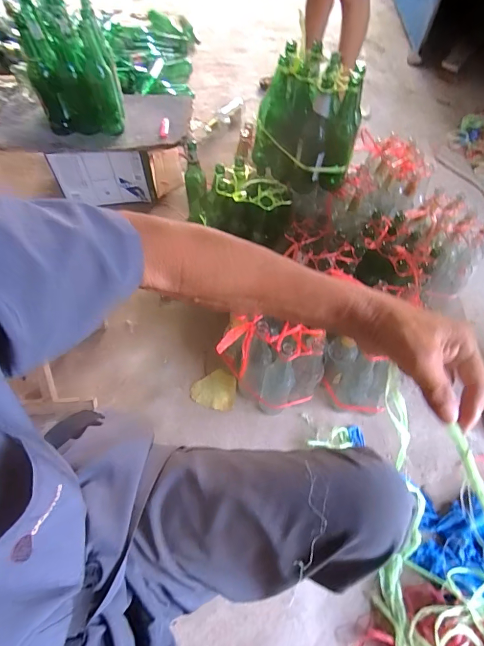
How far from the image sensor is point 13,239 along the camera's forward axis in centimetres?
25.1

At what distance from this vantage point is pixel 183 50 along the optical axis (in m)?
1.671

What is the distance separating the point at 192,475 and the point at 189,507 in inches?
1.27

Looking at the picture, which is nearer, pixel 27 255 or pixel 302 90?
pixel 27 255

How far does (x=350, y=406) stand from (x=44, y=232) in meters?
0.745

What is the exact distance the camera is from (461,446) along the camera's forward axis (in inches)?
10.93

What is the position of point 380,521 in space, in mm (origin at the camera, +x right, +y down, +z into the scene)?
(135, 192, 339)

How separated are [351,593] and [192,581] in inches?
17.10

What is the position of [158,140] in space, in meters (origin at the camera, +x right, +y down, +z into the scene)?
(-0.233, -0.518, 1.105)

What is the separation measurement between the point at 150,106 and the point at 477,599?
1.473 meters

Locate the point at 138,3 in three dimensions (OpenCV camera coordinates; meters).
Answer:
(-0.554, -1.751, 2.160)

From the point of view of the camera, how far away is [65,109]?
3.363ft

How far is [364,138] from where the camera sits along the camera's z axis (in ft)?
3.650

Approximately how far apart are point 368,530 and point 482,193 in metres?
1.520

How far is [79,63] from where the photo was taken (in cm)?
100.0

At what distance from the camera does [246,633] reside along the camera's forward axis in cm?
65.2

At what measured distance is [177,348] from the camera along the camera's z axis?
3.357 feet

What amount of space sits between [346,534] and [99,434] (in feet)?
1.066

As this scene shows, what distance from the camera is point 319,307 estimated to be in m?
0.326

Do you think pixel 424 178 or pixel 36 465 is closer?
pixel 36 465

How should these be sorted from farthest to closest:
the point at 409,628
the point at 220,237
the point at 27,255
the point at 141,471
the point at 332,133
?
the point at 332,133 → the point at 409,628 → the point at 141,471 → the point at 220,237 → the point at 27,255

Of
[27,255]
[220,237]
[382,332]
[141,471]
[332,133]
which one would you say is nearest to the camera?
[27,255]

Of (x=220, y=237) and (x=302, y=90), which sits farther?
(x=302, y=90)
